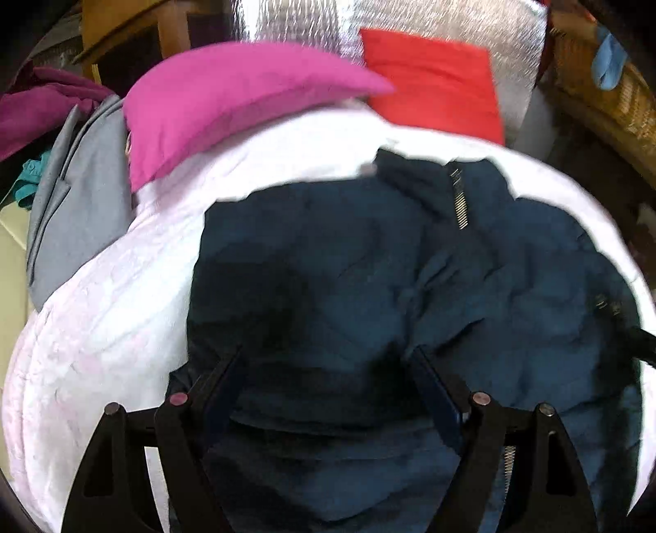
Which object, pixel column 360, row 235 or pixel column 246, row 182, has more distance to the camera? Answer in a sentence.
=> That would be pixel column 246, row 182.
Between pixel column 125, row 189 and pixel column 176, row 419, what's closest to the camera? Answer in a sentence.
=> That's pixel column 176, row 419.
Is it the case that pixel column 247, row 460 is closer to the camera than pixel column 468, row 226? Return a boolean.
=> true
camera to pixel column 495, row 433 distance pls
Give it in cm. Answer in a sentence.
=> The depth is 5.0 centimeters.
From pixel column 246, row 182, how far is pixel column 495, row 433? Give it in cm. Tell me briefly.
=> Estimated: 37.7 centimeters.
